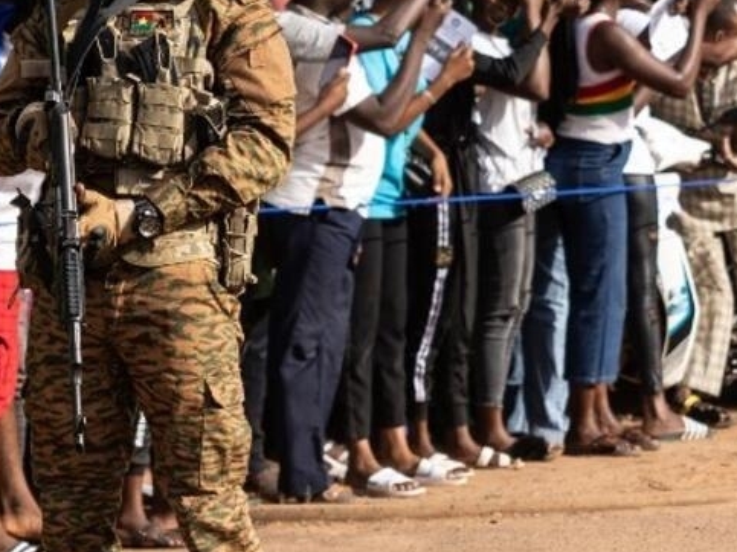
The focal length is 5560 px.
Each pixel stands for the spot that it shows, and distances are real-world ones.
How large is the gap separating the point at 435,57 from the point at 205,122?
8.65 metres

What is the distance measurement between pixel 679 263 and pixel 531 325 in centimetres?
150

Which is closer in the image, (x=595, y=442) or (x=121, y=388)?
(x=121, y=388)

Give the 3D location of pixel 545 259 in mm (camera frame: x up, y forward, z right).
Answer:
(68, 23754, 756)

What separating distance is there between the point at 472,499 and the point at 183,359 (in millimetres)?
8398

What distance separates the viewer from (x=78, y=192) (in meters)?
12.7

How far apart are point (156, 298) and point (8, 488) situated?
23.1 ft

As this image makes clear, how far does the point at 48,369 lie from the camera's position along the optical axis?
13.1 meters

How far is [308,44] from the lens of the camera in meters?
20.0

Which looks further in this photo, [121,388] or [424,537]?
[424,537]

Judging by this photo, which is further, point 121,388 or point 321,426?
point 321,426

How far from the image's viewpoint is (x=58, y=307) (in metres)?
12.9

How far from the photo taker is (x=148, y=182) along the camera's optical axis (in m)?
12.9

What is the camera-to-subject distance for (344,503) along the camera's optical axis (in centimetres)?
2122

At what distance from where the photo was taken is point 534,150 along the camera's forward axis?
76.4 ft

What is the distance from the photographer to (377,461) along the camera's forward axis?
22.4 meters

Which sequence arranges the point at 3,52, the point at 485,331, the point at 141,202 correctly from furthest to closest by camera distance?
the point at 485,331, the point at 3,52, the point at 141,202

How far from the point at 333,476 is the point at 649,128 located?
347cm

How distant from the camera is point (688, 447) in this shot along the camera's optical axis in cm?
2415

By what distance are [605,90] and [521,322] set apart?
1.05 m

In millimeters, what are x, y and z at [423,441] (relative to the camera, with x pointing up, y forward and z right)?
(-677, 22735, 225)

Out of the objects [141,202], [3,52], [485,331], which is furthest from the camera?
[485,331]

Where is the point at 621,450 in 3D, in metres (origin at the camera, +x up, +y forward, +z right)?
(-0.75, 23.86, 1.09)
